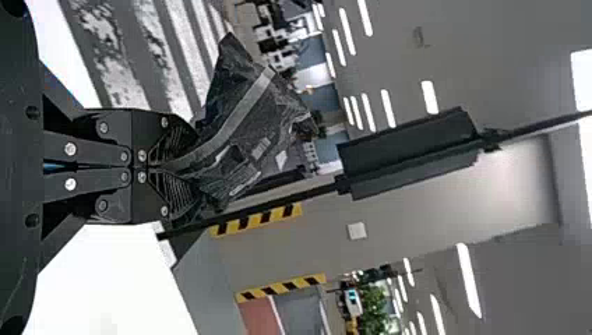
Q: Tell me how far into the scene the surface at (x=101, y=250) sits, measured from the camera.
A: 0.43 meters
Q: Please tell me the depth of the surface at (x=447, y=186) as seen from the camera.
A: 2.30 meters
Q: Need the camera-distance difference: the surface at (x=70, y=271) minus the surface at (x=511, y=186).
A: -1.90 meters
